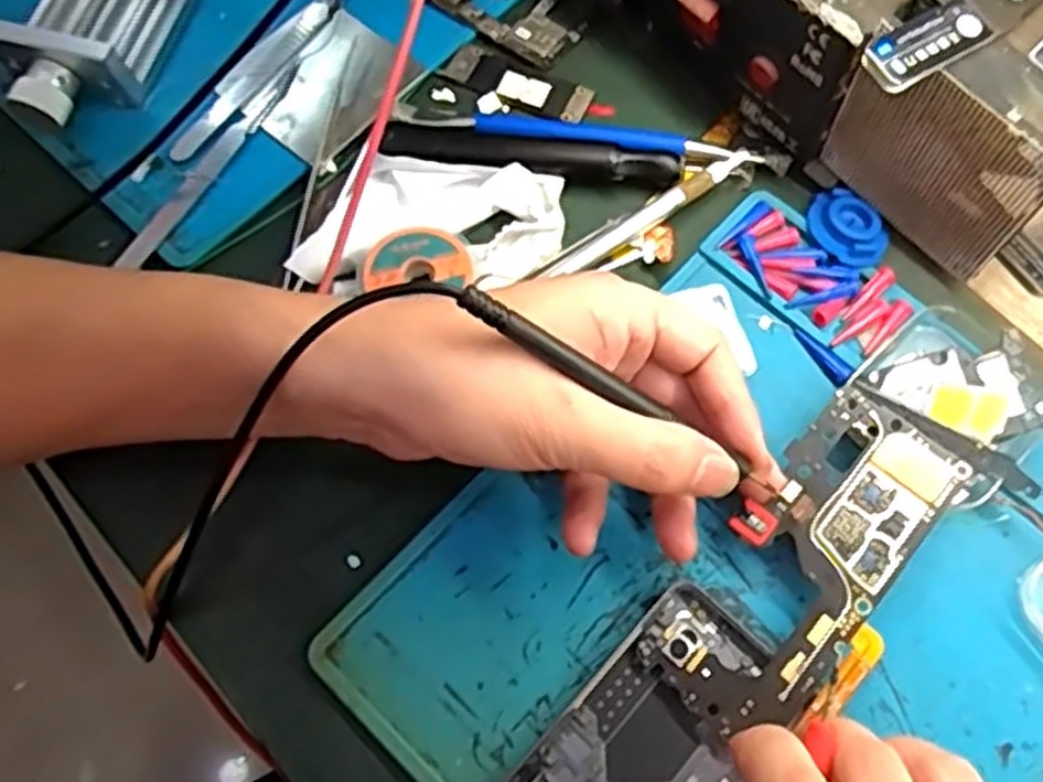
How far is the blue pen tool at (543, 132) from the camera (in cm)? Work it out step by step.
Edge pixels: (394, 114), (731, 155)
True size across the line of sight ≈ 14.3 cm
Size in pixels = √((731 - 394)² + (155 - 114)²) = 339 px
Focal length ≈ 880 px
Distance = focal length · true size / size in pixels = 880 · 14.3 / 339 = 37.1 cm
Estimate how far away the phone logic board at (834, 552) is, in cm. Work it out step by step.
Edge pixels: (920, 425), (691, 713)
True size across the line of sight ≈ 12.5 cm
Size in pixels = √((920 - 691)² + (713 - 425)²) = 368 px
Distance = focal length · true size / size in pixels = 880 · 12.5 / 368 = 29.9 cm
